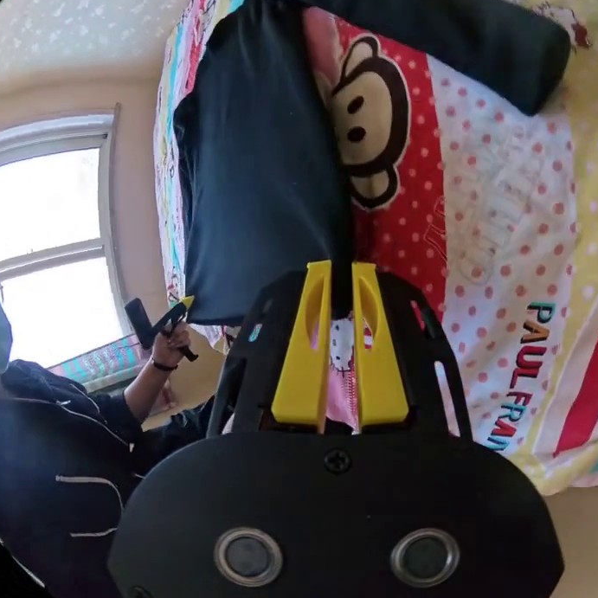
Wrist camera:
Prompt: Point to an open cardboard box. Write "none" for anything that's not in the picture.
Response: none

Prompt: Is the camera more than 7 cm away from the surface at 432,215?
Response: Yes

Prompt: What's the depth to the surface at 479,276?
Response: 14.4 cm

Prompt: Find the cartoon-print bed and give the pixel. Write "none" for anything that's not in the picture.
Response: 519,214

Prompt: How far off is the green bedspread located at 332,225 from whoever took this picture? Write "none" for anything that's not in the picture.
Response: none

